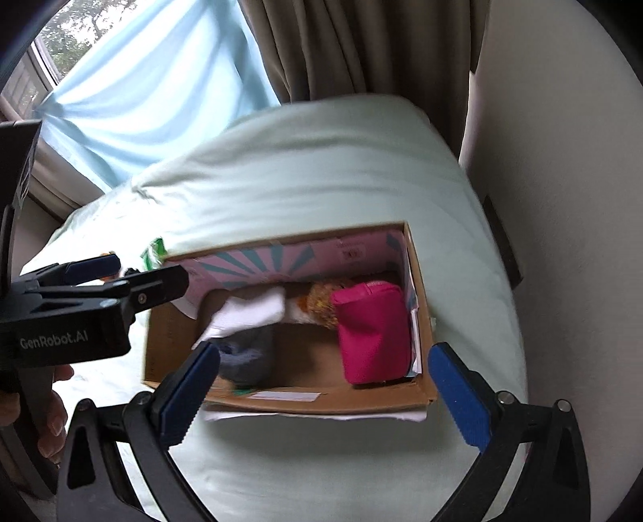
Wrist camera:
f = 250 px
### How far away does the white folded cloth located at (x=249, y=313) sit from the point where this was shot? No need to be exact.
27 cm

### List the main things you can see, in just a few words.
Bed, cardboard box, folded fabric items, curtains, window, gripper, hand

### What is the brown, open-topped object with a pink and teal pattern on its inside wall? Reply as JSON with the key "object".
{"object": "cardboard box"}

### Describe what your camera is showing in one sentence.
Black gripper jaws with blue pads reach toward an open cardboard box holding pink, white and grey fabric items on a pale green bed beside a curtained window.

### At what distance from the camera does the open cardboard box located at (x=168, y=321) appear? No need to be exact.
28 cm

